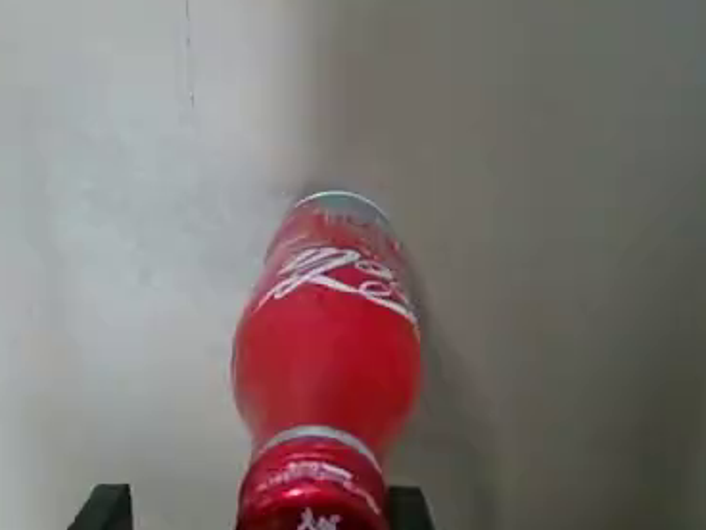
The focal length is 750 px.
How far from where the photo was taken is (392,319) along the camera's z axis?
0.191 metres

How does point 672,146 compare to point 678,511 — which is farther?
point 678,511

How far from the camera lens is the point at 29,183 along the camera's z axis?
29.8cm

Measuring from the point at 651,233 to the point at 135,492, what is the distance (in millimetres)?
254

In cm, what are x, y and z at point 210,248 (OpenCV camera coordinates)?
(-5.9, -0.7, 30.6)

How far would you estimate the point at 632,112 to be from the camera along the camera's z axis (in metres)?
0.288

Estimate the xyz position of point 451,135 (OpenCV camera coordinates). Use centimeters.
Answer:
(3.8, -5.0, 29.1)

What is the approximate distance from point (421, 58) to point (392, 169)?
43 mm

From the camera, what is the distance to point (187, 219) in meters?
0.302

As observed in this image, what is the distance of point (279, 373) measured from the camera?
0.554ft

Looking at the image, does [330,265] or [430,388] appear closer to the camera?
[330,265]

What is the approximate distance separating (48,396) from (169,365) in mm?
60

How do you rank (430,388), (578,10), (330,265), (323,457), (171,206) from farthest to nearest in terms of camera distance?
(430,388) > (171,206) > (578,10) > (330,265) > (323,457)

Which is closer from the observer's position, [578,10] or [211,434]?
[578,10]

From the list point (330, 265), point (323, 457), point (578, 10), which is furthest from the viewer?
point (578, 10)

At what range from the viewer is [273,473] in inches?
5.27

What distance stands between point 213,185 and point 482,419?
0.153 m

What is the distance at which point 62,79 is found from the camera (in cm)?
28.5

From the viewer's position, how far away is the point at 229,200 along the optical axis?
0.983ft

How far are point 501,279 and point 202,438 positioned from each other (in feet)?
0.492

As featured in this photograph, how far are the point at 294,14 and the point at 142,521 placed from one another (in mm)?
240

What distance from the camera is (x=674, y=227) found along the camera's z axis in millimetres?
301

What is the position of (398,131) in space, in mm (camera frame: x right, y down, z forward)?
(17, -51, 291)
